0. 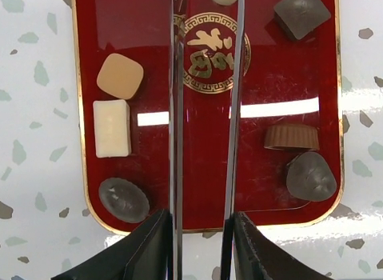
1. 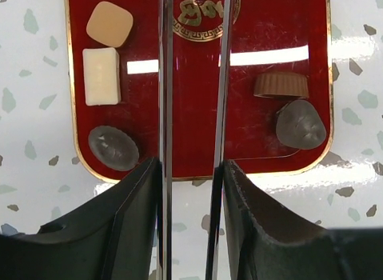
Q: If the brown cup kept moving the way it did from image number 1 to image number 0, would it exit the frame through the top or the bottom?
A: The bottom
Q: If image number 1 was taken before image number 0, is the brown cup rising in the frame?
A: No
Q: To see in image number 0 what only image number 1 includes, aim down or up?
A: Down
